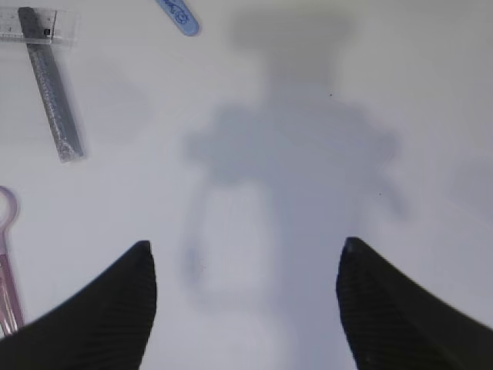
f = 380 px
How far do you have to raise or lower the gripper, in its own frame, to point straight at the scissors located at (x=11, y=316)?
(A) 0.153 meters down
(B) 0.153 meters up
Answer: (A)
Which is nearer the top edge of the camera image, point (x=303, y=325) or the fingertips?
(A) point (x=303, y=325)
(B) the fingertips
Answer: (B)
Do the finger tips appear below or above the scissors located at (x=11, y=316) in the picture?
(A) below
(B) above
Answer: (B)
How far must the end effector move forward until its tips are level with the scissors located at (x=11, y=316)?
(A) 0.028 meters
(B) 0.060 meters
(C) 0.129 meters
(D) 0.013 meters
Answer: (C)
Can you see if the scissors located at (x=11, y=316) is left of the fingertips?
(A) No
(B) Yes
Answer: (B)
